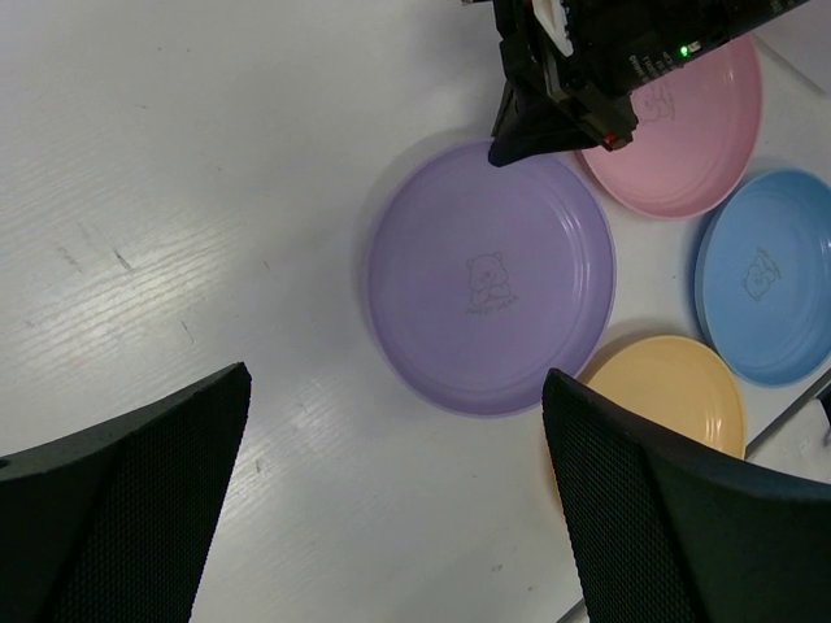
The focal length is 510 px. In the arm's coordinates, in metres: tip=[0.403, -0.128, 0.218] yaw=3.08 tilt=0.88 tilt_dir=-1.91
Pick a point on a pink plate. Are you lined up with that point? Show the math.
Pink plate: at (699, 113)
Where the gripper would land if lowered straight down: (312, 327)
Gap right in the picture ≈ 0.327 m
Gap up in the picture ≈ 0.181 m
Picture right, in the arm's axes = (cos(yaw), sin(yaw)) = (cos(3.08), sin(3.08)) = (-0.998, 0.062)
Picture up, in the arm's axes = (-sin(yaw), cos(yaw)) = (-0.062, -0.998)
Move = gap right × picture right + gap up × picture up = 0.327 × (-0.998, 0.062) + 0.181 × (-0.062, -0.998) = (-0.338, -0.160) m
Target = tip + move = (0.403, -0.128) + (-0.338, -0.160) = (0.065, -0.288) m
Length of the move = √((-0.338)² + (-0.160)²) = 0.374 m
Lined up (within 0.02 m)? 0.374 ≥ 0.02, so no
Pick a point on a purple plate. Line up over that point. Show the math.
Purple plate: at (491, 279)
Where the gripper would land if lowered straight down: (312, 327)
Gap right in the picture ≈ 0.132 m
Gap up in the picture ≈ 0.035 m
Picture right, in the arm's axes = (cos(yaw), sin(yaw)) = (cos(3.08), sin(3.08)) = (-0.998, 0.062)
Picture up, in the arm's axes = (-sin(yaw), cos(yaw)) = (-0.062, -0.998)
Move = gap right × picture right + gap up × picture up = 0.132 × (-0.998, 0.062) + 0.035 × (-0.062, -0.998) = (-0.134, -0.027) m
Target = tip + move = (0.403, -0.128) + (-0.134, -0.027) = (0.269, -0.155) m
Length of the move = √((-0.134)² + (-0.027)²) = 0.137 m
Lined up before moving (within 0.02 m)? 0.137 ≥ 0.02, so no
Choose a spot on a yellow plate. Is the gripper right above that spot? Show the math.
Yellow plate: at (668, 379)
Where the gripper would land if lowered straight down: (312, 327)
Gap right in the picture ≈ 0.306 m
Gap up in the picture ≈ -0.049 m
Picture right, in the arm's axes = (cos(yaw), sin(yaw)) = (cos(3.08), sin(3.08)) = (-0.998, 0.062)
Picture up, in the arm's axes = (-sin(yaw), cos(yaw)) = (-0.062, -0.998)
Move = gap right × picture right + gap up × picture up = 0.306 × (-0.998, 0.062) + (-0.049) × (-0.062, -0.998) = (-0.302, 0.068) m
Target = tip + move = (0.403, -0.128) + (-0.302, 0.068) = (0.101, -0.060) m
Length of the move = √((-0.302)² + 0.068²) = 0.310 m
Lined up (within 0.02 m)? 0.310 ≥ 0.02, so no
